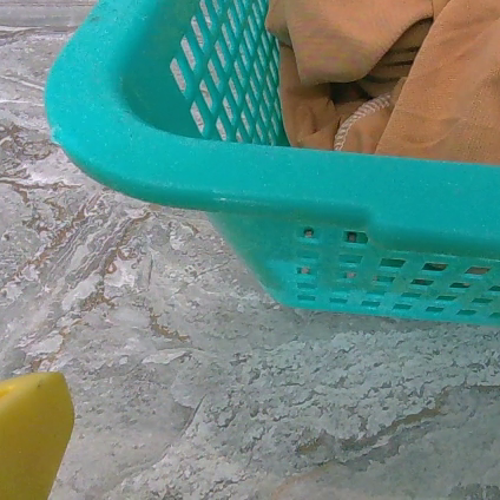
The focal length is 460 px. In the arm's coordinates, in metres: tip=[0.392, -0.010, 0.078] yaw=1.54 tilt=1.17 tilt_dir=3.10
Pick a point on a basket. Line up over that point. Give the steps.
Basket: at (163, 102)
Going straight down, the gripper lands at: (296, 467)
Offset right in the image: about -0.031 m
Offset up in the image: about 0.055 m
Image right, in the arm's axes = (cos(yaw), sin(yaw)) = (cos(1.54), sin(1.54)) = (0.031, 1.000)
Image up, in the arm's axes = (-sin(yaw), cos(yaw)) = (-1.000, 0.031)
Move = offset right * image right + offset up * image up = -0.031 * (0.031, 1.000) + 0.055 * (-1.000, 0.031) = (-0.056, -0.029) m
Goal = tip + move = (0.392, -0.010) + (-0.056, -0.029) = (0.336, -0.039) m
Length of the move = sqrt((-0.056)^2 + (-0.029)^2) = 0.063 m
Already lined up (within 0.02 m)? 0.063 >= 0.02, so no
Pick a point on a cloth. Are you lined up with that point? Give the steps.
Cloth: at (485, 48)
Going straight down, the gripper lands at: (296, 467)
Offset right in the image: about 0.059 m
Offset up in the image: about 0.099 m
Image right, in the arm's axes = (cos(yaw), sin(yaw)) = (cos(1.54), sin(1.54)) = (0.031, 1.000)
Image up, in the arm's axes = (-sin(yaw), cos(yaw)) = (-1.000, 0.031)
Move = offset right * image right + offset up * image up = 0.059 * (0.031, 1.000) + 0.099 * (-1.000, 0.031) = (-0.097, 0.062) m
Goal = tip + move = (0.392, -0.010) + (-0.097, 0.062) = (0.295, 0.052) m
Length of the move = sqrt((-0.097)^2 + 0.062^2) = 0.115 m
Lined up (within 0.02 m)? 0.115 >= 0.02, so no
